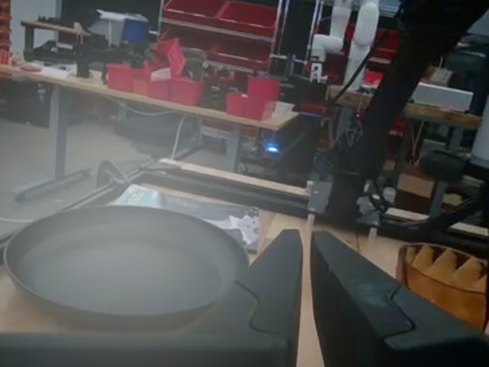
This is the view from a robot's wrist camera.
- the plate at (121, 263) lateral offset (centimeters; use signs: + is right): -18.6
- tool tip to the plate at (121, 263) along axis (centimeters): 33.9
